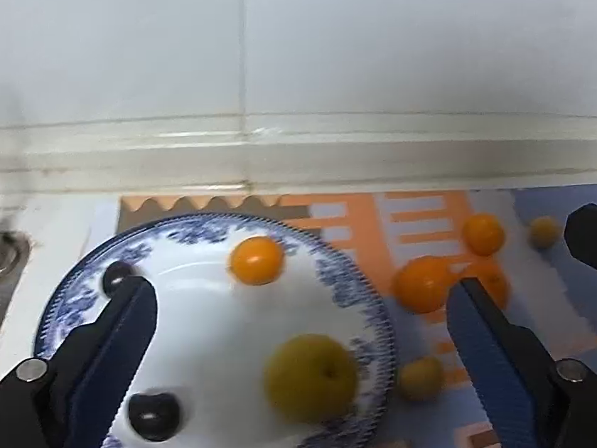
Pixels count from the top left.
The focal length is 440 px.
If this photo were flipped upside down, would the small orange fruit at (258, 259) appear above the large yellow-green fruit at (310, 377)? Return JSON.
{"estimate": "no"}
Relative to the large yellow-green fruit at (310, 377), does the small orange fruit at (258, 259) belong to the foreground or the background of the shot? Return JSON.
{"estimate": "the background"}
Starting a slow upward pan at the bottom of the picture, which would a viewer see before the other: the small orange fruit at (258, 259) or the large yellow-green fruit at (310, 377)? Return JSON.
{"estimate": "the large yellow-green fruit"}
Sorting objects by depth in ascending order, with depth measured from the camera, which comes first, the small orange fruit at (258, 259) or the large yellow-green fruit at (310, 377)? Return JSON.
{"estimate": "the large yellow-green fruit"}
